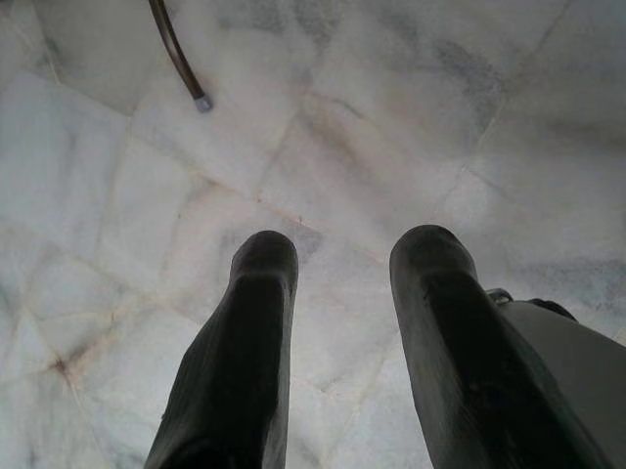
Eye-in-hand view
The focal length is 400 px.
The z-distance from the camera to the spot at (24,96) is 76.3 cm.
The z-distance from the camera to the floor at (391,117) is 59.5 cm.
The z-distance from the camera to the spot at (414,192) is 59.7 cm.
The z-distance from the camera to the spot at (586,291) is 56.6 cm.
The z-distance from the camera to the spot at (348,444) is 65.4 cm.
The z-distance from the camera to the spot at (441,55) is 57.5 cm.
